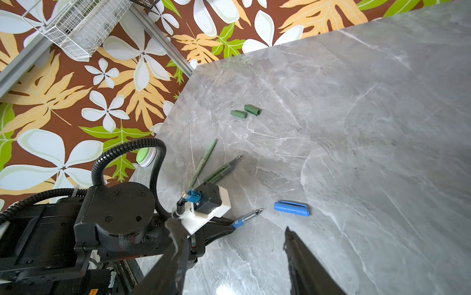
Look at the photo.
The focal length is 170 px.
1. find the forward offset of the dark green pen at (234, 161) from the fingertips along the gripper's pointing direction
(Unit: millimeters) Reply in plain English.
The forward distance from the fingertips along the gripper's pointing direction to the dark green pen at (234, 161) is 281 mm.
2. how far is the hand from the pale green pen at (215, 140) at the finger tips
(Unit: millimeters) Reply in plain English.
The distance from the fingertips to the pale green pen at (215, 140) is 389 mm.
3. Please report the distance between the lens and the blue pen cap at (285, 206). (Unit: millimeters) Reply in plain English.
The blue pen cap at (285, 206) sits 285 mm from the camera.
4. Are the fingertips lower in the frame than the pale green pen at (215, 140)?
Yes.
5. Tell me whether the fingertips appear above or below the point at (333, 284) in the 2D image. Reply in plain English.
In the 2D image, the fingertips are above the point at (333, 284).
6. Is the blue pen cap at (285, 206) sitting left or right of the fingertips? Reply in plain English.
With respect to the fingers, the blue pen cap at (285, 206) is located on the right.
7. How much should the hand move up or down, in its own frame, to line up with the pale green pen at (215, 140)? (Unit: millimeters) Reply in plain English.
The up/down move of the end effector in its own frame that lines it up with the pale green pen at (215, 140) is 112 mm down.
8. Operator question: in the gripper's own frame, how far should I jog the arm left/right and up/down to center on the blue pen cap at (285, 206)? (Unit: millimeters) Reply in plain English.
The alignment correction needed for the blue pen cap at (285, 206) in the gripper frame is 89 mm to the right and 127 mm down.
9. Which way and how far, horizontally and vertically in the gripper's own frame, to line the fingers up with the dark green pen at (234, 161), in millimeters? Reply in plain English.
The in-plane displacement from the gripper axis to the dark green pen at (234, 161) amounts to 3 mm to the right and 123 mm down.
